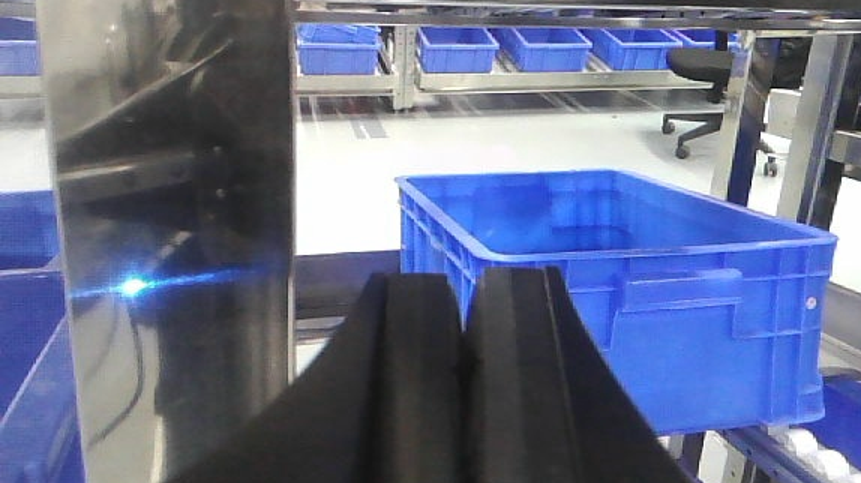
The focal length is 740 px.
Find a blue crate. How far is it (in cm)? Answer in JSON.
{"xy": [698, 288], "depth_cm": 61.9}
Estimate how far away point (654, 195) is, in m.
0.976
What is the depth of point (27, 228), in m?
0.864
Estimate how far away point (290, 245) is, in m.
0.145
